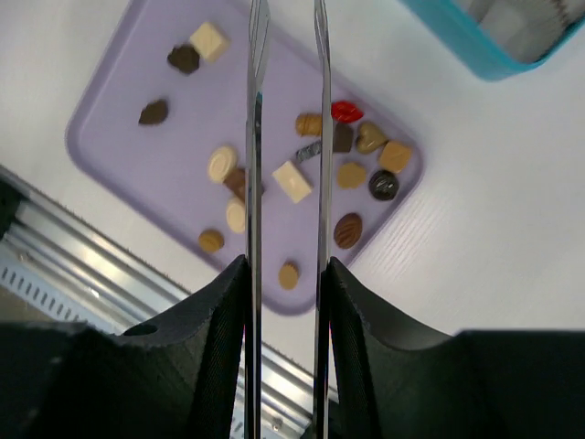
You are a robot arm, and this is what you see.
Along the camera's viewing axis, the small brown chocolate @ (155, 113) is 334mm out.
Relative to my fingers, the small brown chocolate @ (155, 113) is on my left.
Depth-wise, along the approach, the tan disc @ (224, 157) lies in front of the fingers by 178mm.
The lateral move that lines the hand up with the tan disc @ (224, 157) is 63mm left.
